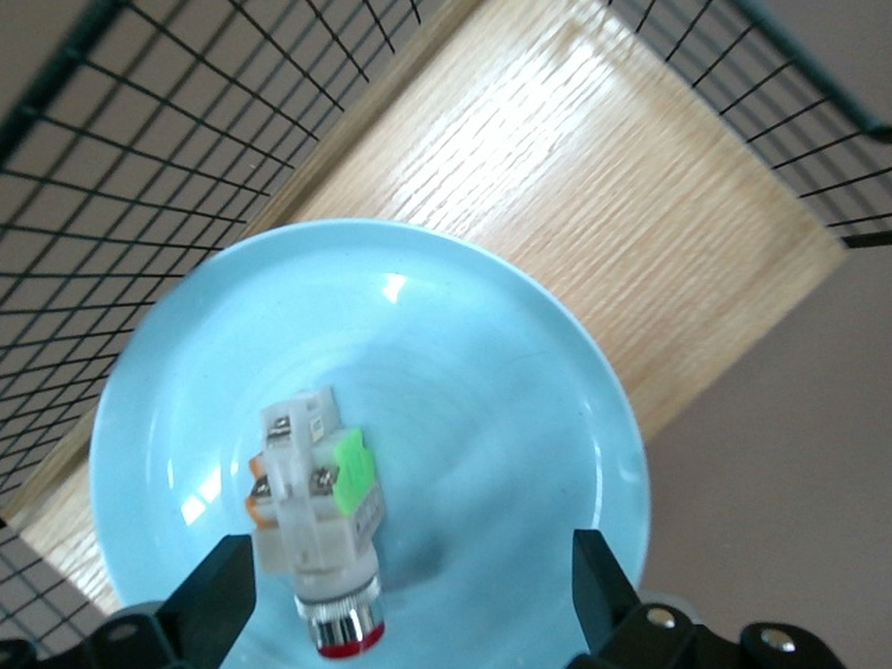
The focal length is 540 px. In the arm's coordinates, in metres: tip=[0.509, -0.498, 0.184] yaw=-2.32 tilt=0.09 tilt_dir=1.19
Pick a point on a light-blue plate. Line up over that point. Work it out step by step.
Light-blue plate: at (474, 377)
Going straight down, the gripper lands at: (426, 512)
Error right in the picture ≈ 0.017 m
Error up in the picture ≈ 0.047 m
Picture right, in the arm's axes = (cos(yaw), sin(yaw)) = (cos(-2.32), sin(-2.32)) = (-0.681, -0.732)
Picture up, in the arm's axes = (-sin(yaw), cos(yaw)) = (0.732, -0.681)
Move = error right * picture right + error up * picture up = 0.017 * (-0.681, -0.732) + 0.047 * (0.732, -0.681) = (0.023, -0.044) m
Goal = tip + move = (0.509, -0.498) + (0.023, -0.044) = (0.532, -0.542) m
Length of the move = sqrt(0.023^2 + (-0.044)^2) = 0.050 m
Lined up before the move (within 0.02 m)? 0.050 >= 0.02, so no
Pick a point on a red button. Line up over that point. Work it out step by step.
Red button: at (322, 523)
Going straight down, the gripper lands at: (426, 512)
Error right in the picture ≈ -0.029 m
Error up in the picture ≈ 0.006 m (as if seen from straight overhead; perspective puts the point's pixel below the landing spot)
Picture right, in the arm's axes = (cos(yaw), sin(yaw)) = (cos(-2.32), sin(-2.32)) = (-0.681, -0.732)
Picture up, in the arm's axes = (-sin(yaw), cos(yaw)) = (0.732, -0.681)
Move = error right * picture right + error up * picture up = -0.029 * (-0.681, -0.732) + 0.006 * (0.732, -0.681) = (0.024, 0.017) m
Goal = tip + move = (0.509, -0.498) + (0.024, 0.017) = (0.533, -0.481) m
Length of the move = sqrt(0.024^2 + 0.017^2) = 0.029 m
Lined up before the move (within 0.02 m)? 0.029 >= 0.02, so no
